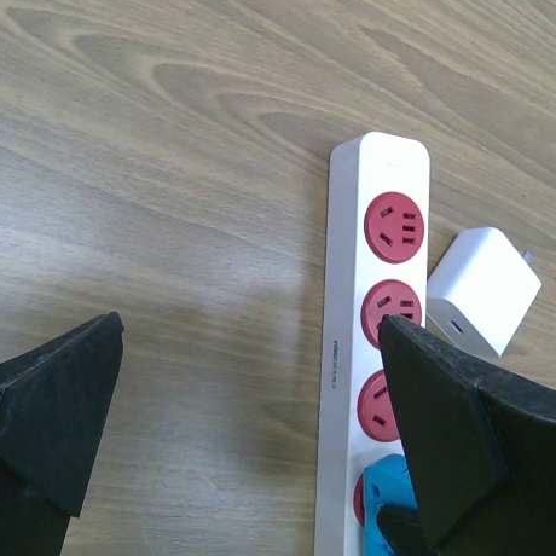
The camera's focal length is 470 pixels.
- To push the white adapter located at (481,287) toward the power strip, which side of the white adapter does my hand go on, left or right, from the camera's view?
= right
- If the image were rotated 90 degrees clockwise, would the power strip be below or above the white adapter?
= above
